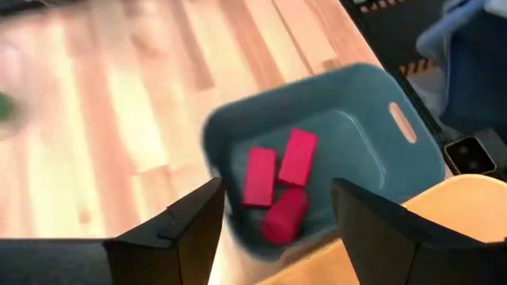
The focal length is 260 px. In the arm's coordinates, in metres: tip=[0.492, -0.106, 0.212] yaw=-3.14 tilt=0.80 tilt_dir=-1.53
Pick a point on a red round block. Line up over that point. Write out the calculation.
Red round block: at (283, 216)
Where the gripper would land: (273, 236)
Gap right in the image: about 0.011 m
Gap up in the image: about 0.018 m
Image right, in the arm's axes = (cos(yaw), sin(yaw)) = (cos(-3.14), sin(-3.14)) = (-1.000, -0.002)
Image up, in the arm's axes = (-sin(yaw), cos(yaw)) = (0.002, -1.000)
Move = gap right * image right + gap up * image up = 0.011 * (-1.000, -0.002) + 0.018 * (0.002, -1.000) = (-0.011, -0.018) m
Target = tip + move = (0.492, -0.106) + (-0.011, -0.018) = (0.481, -0.124) m
Length of the move = sqrt((-0.011)^2 + (-0.018)^2) = 0.021 m
Lined up to begin with (within 0.02 m)? 0.021 >= 0.02, so no
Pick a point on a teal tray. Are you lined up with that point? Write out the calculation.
Teal tray: at (333, 105)
Where the gripper would land: (273, 236)
Gap right in the image: about 0.082 m
Gap up in the image: about 0.160 m
Image right, in the arm's axes = (cos(yaw), sin(yaw)) = (cos(-3.14), sin(-3.14)) = (-1.000, -0.002)
Image up, in the arm's axes = (-sin(yaw), cos(yaw)) = (0.002, -1.000)
Move = gap right * image right + gap up * image up = 0.082 * (-1.000, -0.002) + 0.160 * (0.002, -1.000) = (-0.082, -0.160) m
Target = tip + move = (0.492, -0.106) + (-0.082, -0.160) = (0.410, -0.266) m
Length of the move = sqrt((-0.082)^2 + (-0.160)^2) = 0.180 m
Lined up (within 0.02 m)? 0.180 >= 0.02, so no
